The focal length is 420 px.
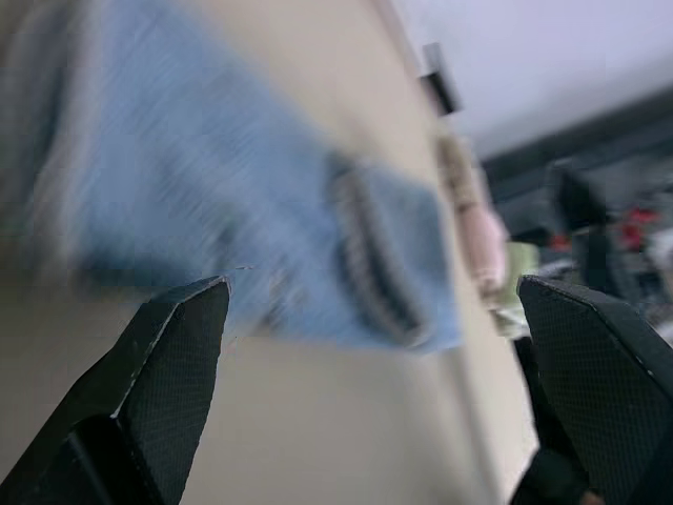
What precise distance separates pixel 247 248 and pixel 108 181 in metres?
0.047

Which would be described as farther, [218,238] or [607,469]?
[218,238]

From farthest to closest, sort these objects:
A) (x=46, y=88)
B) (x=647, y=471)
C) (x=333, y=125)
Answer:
(x=333, y=125)
(x=46, y=88)
(x=647, y=471)

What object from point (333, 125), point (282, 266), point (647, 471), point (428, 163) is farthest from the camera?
point (428, 163)

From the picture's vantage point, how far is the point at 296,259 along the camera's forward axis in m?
0.159

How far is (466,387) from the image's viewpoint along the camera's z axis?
1.257 ft

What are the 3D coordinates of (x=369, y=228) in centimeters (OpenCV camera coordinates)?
(1.8, -1.4, 21.9)

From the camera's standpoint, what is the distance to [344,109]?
0.305m

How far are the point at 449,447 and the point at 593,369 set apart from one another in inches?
9.94

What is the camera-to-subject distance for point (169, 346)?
68 mm

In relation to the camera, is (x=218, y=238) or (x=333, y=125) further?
(x=333, y=125)

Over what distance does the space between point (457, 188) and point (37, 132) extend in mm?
609

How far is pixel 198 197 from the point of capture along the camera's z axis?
110mm

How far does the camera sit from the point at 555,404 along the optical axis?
8.3 cm

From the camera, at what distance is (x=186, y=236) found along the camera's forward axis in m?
0.101

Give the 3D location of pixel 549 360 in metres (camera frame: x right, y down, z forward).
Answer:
(0.045, 0.022, 0.087)

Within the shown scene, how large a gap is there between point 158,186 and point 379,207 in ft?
0.471

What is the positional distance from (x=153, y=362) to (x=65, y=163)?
4.7 centimetres

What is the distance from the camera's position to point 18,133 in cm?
8.3

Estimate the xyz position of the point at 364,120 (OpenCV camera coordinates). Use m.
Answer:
(0.024, -0.111, 0.343)

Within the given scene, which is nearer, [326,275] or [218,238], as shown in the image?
[218,238]

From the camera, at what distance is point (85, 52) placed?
9.4 cm

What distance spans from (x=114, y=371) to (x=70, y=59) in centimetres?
7.4
